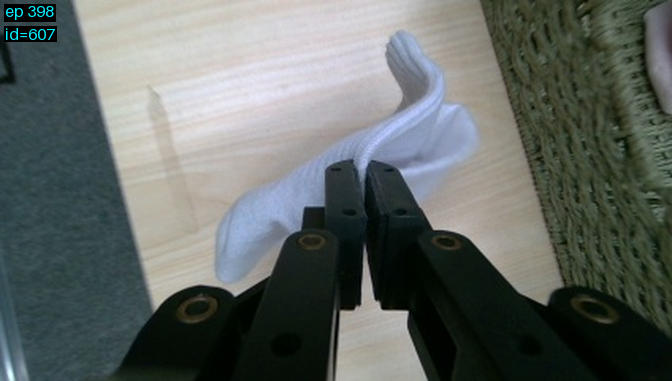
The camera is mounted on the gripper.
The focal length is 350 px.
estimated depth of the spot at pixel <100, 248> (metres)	0.81
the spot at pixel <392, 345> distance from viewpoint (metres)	0.20
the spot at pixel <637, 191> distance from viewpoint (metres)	0.15
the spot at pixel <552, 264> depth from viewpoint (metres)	0.21
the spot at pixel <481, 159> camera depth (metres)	0.21
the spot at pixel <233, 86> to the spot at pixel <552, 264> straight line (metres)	0.22
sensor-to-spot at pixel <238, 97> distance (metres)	0.21
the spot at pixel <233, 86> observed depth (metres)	0.21
